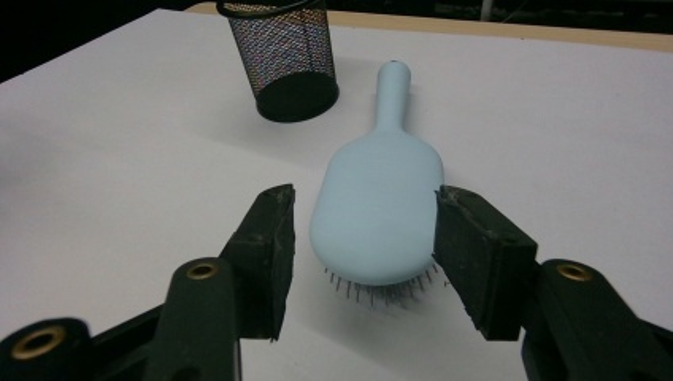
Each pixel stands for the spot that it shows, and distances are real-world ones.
[request] Let me check the distance from the spot at (108, 188) to the spot at (591, 273).
[reply] 32cm
[request] Tell me the distance from the viewpoint to the spot at (584, 45).
[reply] 34cm
[request] Depth-wise, which is further back, the spot at (559, 110) or the spot at (603, 194)?
[reply] The spot at (559, 110)
[request] How far does the spot at (591, 273) lie from the point of view of this shot?
[reply] 6cm
[request] Estimate the camera's range to the spot at (430, 27).
[reply] 47cm
[request] Please tell me the depth of the spot at (197, 150) as seen from the camera.
[reply] 31cm
[request] Depth to the spot at (108, 188), please.
[reply] 29cm
